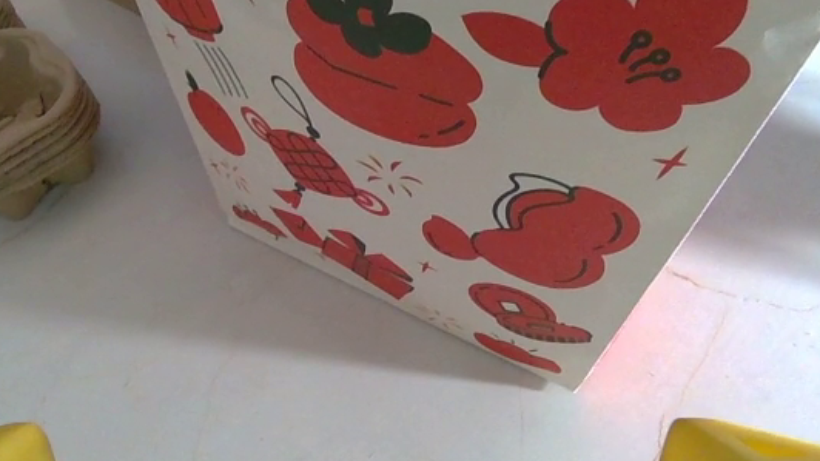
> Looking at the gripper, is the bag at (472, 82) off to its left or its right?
right
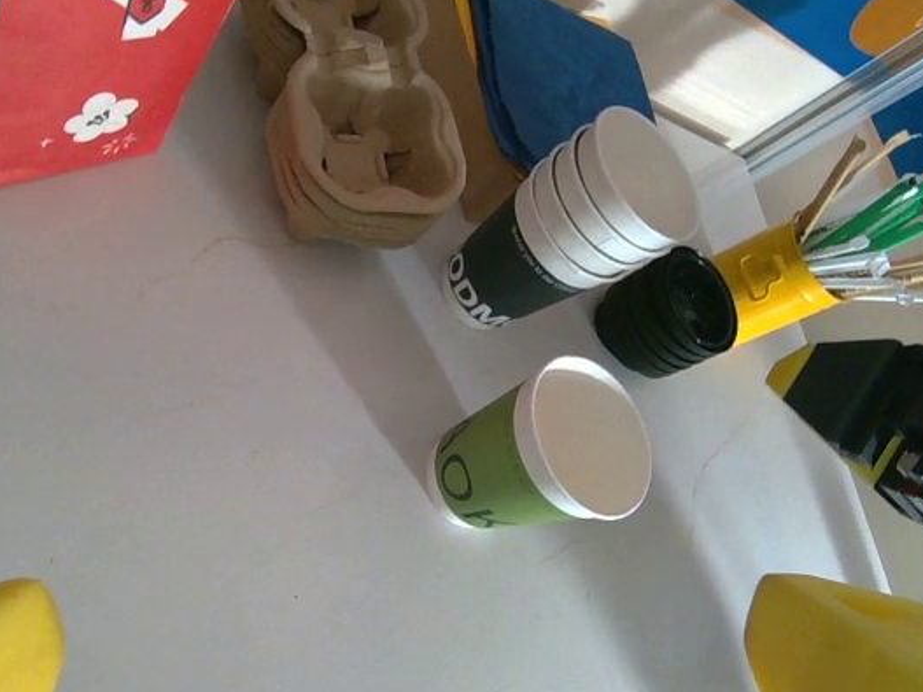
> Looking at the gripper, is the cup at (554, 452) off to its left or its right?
right
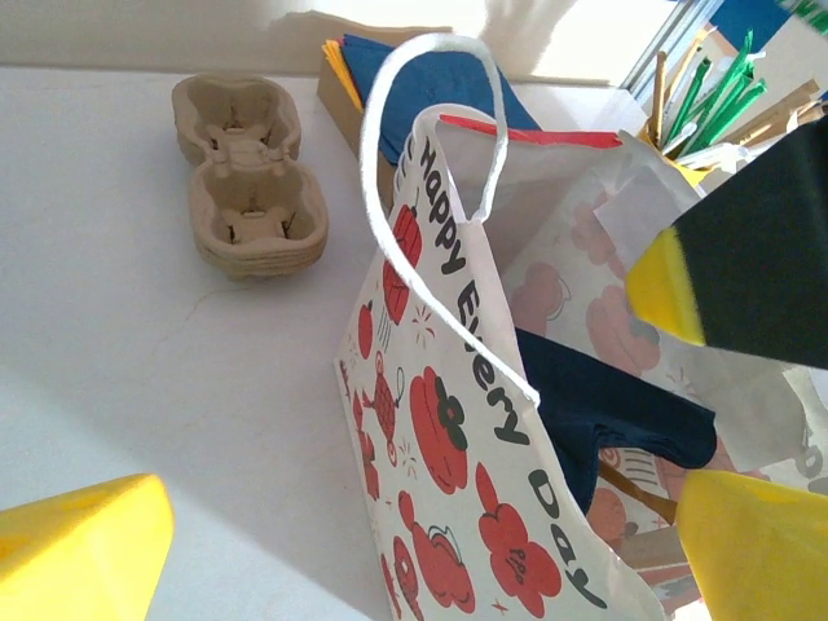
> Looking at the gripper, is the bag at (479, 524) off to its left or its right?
right
